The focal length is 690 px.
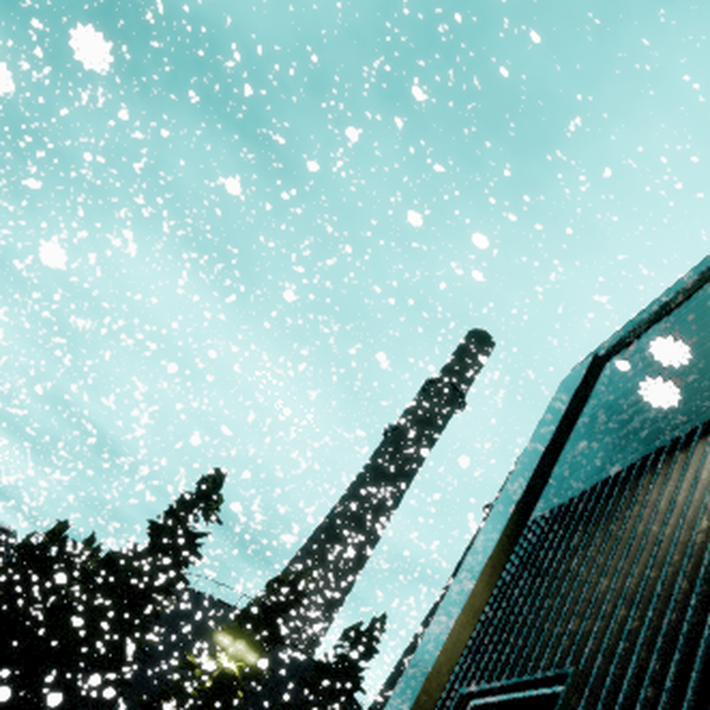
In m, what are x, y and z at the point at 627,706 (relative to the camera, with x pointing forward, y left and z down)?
(3.14, -1.40, 1.79)

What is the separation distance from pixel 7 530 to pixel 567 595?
49.0 metres

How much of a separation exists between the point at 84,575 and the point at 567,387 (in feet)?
142

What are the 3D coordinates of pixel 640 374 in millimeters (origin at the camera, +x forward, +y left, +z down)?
(6611, -2875, 218)

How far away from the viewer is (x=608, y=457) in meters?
5.81

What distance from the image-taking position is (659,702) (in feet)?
9.69

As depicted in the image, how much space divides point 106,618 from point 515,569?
41.3 m

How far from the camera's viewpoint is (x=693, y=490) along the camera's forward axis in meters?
4.08

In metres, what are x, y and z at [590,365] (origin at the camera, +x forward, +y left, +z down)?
(7.89, -2.82, 0.16)

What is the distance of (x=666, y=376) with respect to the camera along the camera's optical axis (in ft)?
19.5

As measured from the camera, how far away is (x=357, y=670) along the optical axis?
4023 centimetres

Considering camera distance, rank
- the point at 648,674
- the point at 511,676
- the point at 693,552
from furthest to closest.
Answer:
the point at 511,676 > the point at 693,552 > the point at 648,674

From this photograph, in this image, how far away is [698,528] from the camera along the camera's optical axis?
12.2ft

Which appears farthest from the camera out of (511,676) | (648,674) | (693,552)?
(511,676)

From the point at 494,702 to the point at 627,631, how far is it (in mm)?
1507

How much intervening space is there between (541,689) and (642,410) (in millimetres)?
2767

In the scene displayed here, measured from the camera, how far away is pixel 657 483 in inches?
181

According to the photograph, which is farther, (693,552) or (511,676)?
(511,676)

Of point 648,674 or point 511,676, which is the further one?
point 511,676

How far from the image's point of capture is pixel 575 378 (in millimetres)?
7970

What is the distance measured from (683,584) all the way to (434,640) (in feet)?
9.95

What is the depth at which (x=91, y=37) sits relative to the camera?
2.73 metres
